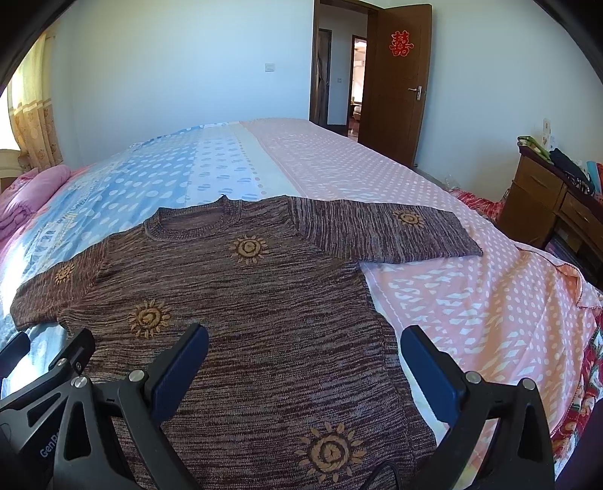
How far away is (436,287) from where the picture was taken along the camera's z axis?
25.9cm

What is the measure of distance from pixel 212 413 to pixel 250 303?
0.119 meters

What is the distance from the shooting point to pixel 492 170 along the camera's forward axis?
1293mm

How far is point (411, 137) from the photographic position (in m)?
1.898

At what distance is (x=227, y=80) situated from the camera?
1.560 meters

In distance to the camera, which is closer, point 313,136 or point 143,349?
point 143,349

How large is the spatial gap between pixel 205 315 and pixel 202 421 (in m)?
0.110

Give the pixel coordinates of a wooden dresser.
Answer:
(547, 203)

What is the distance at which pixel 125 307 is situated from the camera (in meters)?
0.212

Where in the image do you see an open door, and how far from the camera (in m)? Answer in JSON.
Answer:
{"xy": [396, 74], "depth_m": 1.675}

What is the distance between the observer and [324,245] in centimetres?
30.3

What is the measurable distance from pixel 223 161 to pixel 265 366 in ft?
1.848

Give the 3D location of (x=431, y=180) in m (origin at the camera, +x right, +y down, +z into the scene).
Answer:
(1.264, -0.789, 1.961)

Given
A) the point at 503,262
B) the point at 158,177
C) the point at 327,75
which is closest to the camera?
the point at 503,262

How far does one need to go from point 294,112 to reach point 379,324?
236.7 centimetres

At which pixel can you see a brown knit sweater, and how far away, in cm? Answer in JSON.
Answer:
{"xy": [264, 302], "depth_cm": 23.7}

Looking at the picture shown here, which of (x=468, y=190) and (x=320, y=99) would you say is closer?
(x=468, y=190)

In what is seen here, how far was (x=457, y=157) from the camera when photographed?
5.186 ft

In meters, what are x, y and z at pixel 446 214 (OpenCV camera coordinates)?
(0.276, -0.088, 0.382)

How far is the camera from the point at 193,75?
1393mm
